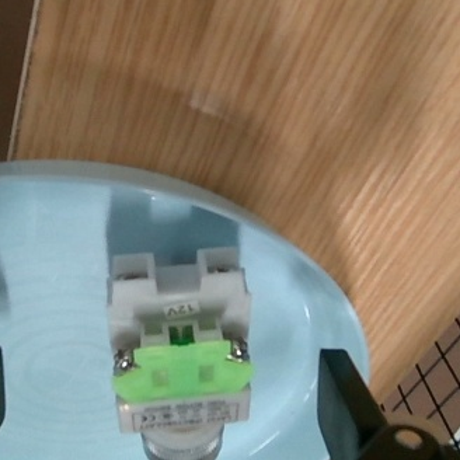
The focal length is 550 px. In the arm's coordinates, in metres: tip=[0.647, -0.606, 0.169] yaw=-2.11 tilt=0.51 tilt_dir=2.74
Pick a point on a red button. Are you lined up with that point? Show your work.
Red button: at (177, 372)
Where the gripper would land: (161, 379)
Offset right in the picture ≈ 0.005 m
Offset up in the picture ≈ 0.024 m
Picture right, in the arm's axes = (cos(yaw), sin(yaw)) = (cos(-2.11), sin(-2.11)) = (-0.513, -0.858)
Picture up, in the arm's axes = (-sin(yaw), cos(yaw)) = (0.858, -0.513)
Move = offset right × picture right + offset up × picture up = 0.005 × (-0.513, -0.858) + 0.024 × (0.858, -0.513) = (0.018, -0.017) m
New position = tip + move = (0.647, -0.606) + (0.018, -0.017) = (0.665, -0.623) m
Distance to move = √(0.018² + (-0.017)²) = 0.025 m
Lined up (within 0.02 m)? 0.025 ≥ 0.02, so no
